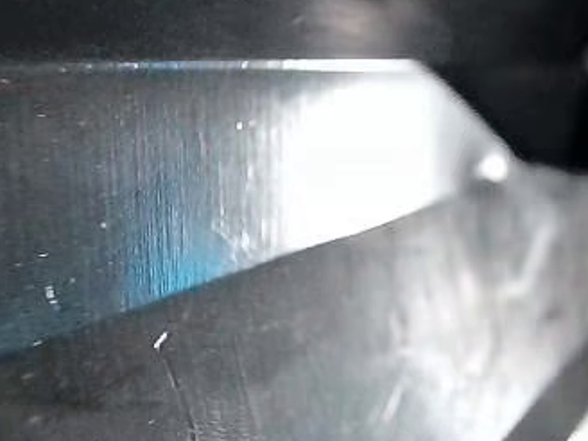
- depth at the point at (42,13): 0.068 m.
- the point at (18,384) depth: 0.064 m.
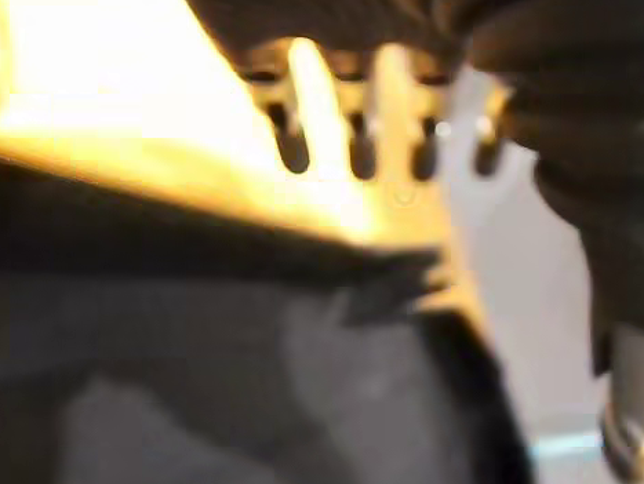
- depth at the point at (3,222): 0.196 m.
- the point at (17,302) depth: 0.189 m.
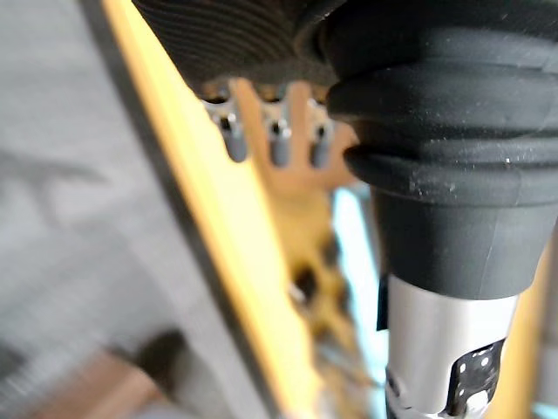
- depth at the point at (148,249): 0.623 m.
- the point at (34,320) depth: 0.457 m.
